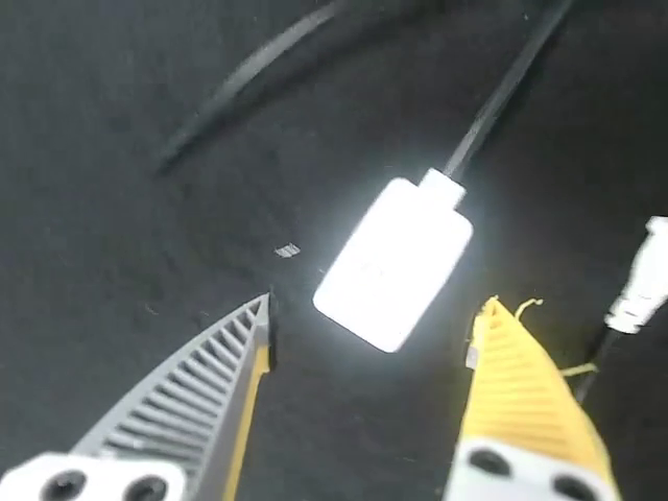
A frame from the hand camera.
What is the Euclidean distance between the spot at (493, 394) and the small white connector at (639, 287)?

about 0.081 m

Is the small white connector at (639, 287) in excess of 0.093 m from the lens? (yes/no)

yes

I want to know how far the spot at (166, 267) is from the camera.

about 0.175 m

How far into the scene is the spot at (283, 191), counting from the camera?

about 0.159 m

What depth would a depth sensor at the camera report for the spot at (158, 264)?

about 0.175 m

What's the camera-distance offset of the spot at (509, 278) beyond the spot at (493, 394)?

about 0.058 m

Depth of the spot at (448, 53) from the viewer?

about 0.139 m

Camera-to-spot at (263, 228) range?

about 0.164 m

